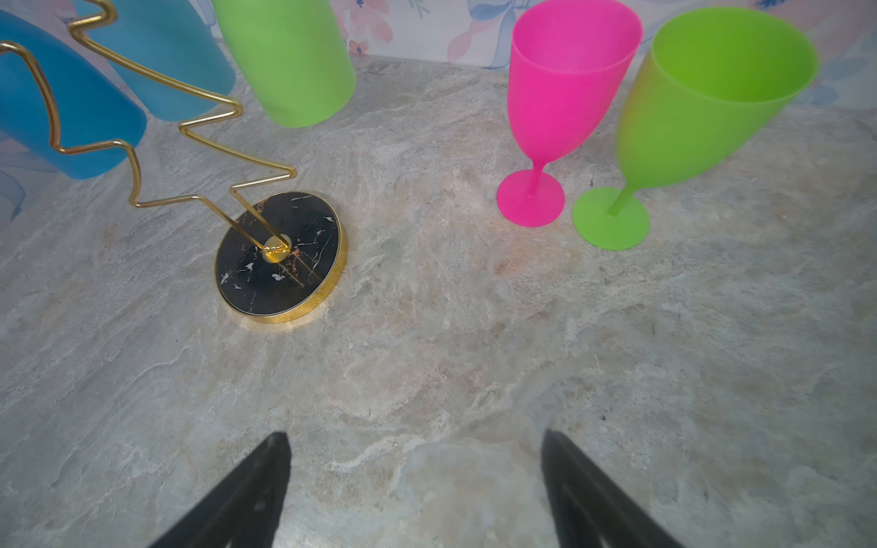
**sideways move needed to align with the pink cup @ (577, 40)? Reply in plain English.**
Best guess: 13.0 cm to the right.

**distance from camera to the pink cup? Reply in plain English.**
23.9 cm from the camera.

